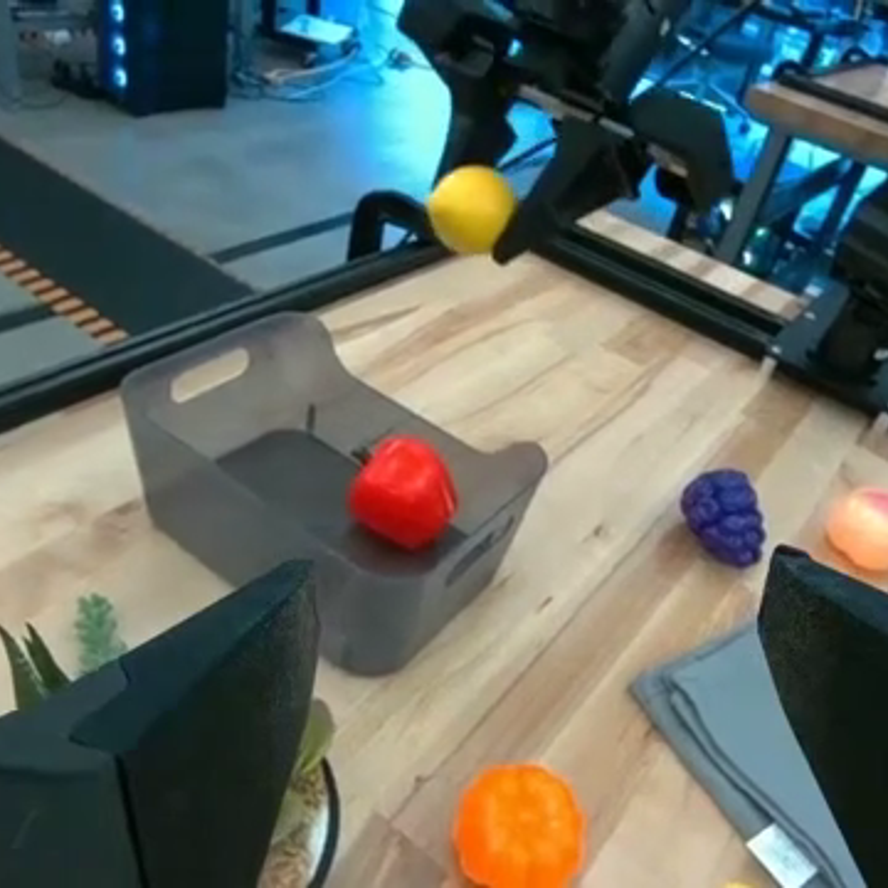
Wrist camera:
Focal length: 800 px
Operator: Along the direction of approach, how far does the red toy fruit near (x=400, y=492) lie ahead of the tips?
Robot: 29.8 cm.
Operator: Looking at the gripper, is the red toy fruit near (x=400, y=492) off to its left or its right?
Robot: Left.
Operator: What's the lateral misalignment of the lemon near (x=472, y=201) relative to the jaws?
Robot: 0.6 cm to the left.
Operator: What's the approach-axis offset to the lemon near (x=472, y=201) from the fingertips?
Robot: 30.4 cm.
